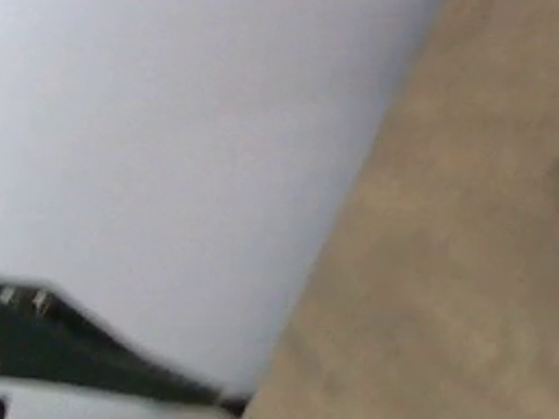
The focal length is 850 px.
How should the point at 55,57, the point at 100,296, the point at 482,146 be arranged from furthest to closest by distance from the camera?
1. the point at 100,296
2. the point at 55,57
3. the point at 482,146

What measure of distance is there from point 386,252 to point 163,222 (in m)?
0.188

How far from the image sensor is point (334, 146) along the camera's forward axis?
2.274 feet

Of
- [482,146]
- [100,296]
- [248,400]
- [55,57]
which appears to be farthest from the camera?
[248,400]

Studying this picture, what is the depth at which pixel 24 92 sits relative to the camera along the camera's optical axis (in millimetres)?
612

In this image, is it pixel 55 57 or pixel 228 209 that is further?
pixel 228 209

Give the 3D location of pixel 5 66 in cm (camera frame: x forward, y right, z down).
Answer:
(60.4, -17.7, -9.4)

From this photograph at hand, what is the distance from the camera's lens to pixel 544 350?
405 millimetres

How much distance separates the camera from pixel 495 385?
43.0cm

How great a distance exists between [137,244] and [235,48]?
6.46 inches

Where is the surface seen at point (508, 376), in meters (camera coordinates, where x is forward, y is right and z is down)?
(0.422, 0.118, 0.086)

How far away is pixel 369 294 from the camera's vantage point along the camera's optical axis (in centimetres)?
56.8

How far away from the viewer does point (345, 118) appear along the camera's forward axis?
0.688 metres

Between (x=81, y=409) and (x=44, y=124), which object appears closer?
(x=44, y=124)

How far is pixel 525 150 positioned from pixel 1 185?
363mm

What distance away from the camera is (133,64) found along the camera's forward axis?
62.7 centimetres

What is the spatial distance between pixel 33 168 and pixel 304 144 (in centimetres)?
19.8

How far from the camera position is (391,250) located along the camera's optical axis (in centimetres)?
56.4

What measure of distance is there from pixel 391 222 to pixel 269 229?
0.484 feet

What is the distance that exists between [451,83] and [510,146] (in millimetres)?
96

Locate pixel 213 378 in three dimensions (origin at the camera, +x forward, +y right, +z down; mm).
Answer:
(724, -52, 142)

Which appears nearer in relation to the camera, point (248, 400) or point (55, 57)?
point (55, 57)

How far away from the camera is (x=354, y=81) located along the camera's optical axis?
681 mm
